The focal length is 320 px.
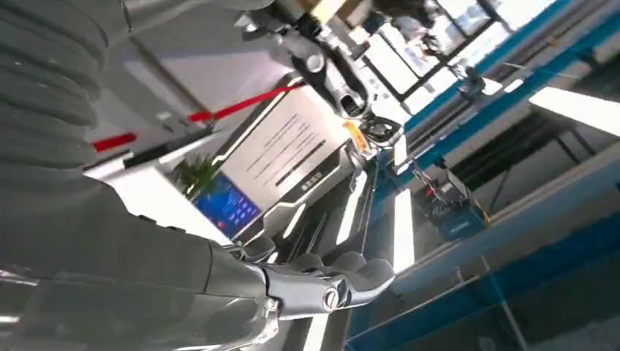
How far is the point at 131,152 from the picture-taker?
1222mm

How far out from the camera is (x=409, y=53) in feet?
22.057

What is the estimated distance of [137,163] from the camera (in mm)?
1129
